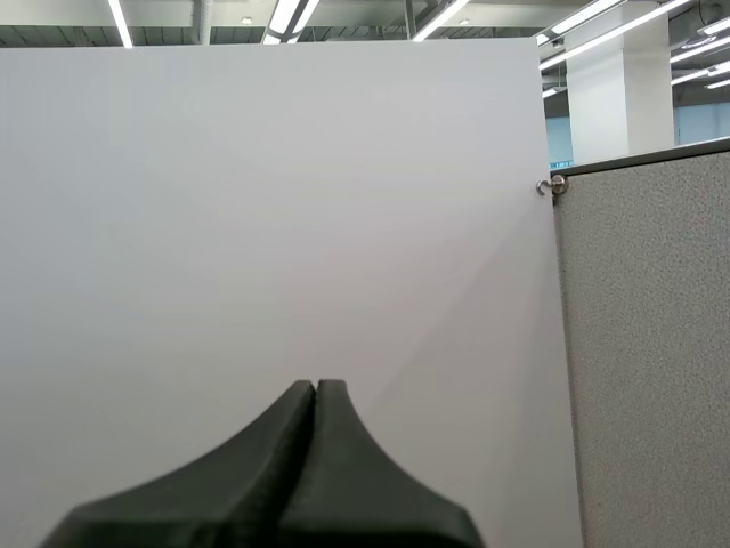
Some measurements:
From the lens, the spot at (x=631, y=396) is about 45.3 centimetres away.
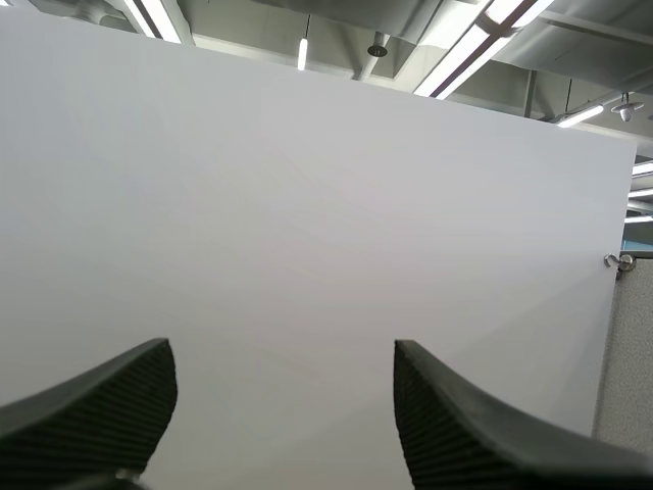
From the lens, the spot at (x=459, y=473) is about 7.1 centimetres away.
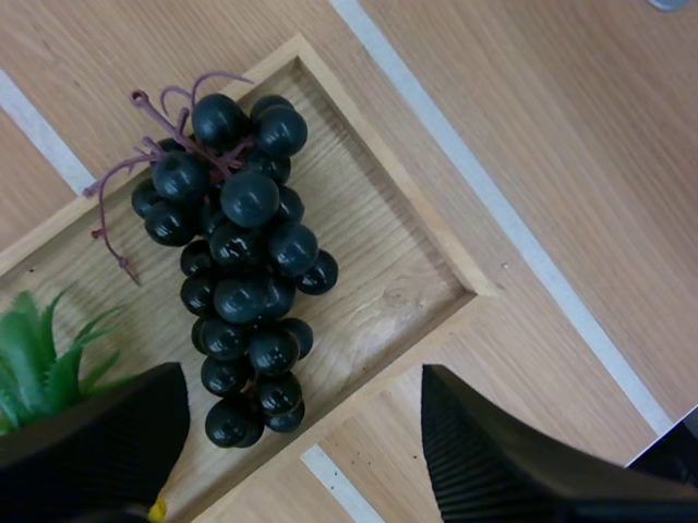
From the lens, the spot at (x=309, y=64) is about 19.7 centimetres away.
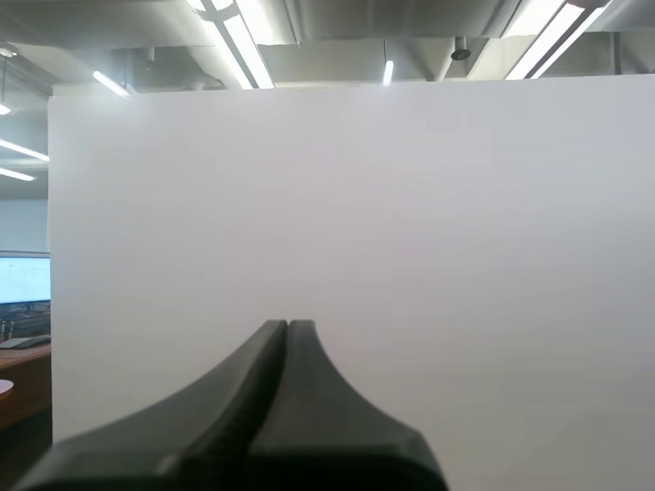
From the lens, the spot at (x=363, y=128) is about 58.6 centimetres away.
